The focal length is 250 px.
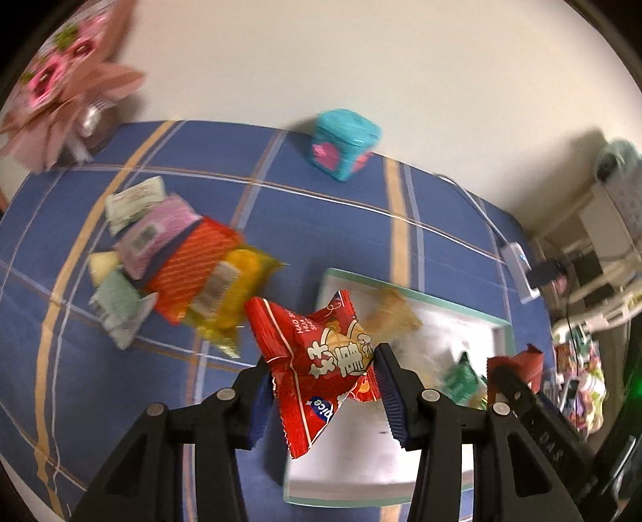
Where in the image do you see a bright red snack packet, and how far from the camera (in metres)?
[321,353], 0.104 metres

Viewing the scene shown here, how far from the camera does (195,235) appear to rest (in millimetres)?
247

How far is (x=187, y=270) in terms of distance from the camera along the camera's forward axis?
230 mm

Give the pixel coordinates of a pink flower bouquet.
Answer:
(64, 84)

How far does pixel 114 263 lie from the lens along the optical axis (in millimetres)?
197

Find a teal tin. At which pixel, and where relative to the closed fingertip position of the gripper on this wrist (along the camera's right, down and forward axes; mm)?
(345, 145), offset (28, -214, 159)

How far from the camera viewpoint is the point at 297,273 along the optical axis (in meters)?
0.269

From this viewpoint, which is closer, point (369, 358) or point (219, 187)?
point (369, 358)

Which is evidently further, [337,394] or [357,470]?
[357,470]

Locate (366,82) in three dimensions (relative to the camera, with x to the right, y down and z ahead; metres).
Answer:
(0.066, -0.313, 0.290)

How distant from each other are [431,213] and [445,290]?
5.54 inches

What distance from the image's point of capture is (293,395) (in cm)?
9.6

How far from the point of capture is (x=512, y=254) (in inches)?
14.78

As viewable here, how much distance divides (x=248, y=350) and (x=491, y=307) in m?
0.360

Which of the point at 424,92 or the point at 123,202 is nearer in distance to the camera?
the point at 123,202

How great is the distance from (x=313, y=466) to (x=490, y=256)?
433mm

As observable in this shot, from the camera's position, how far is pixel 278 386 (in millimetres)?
95

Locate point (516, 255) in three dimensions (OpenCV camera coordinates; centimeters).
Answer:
(37.2, -5.1, 37.1)

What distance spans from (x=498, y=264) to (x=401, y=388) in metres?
0.429

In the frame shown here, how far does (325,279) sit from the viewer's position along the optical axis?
0.252 m
